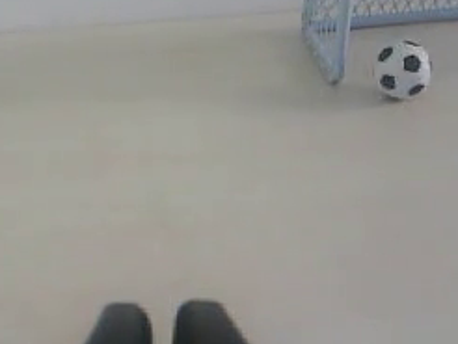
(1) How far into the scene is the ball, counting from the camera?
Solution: 56.3 centimetres
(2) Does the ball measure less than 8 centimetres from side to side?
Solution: yes
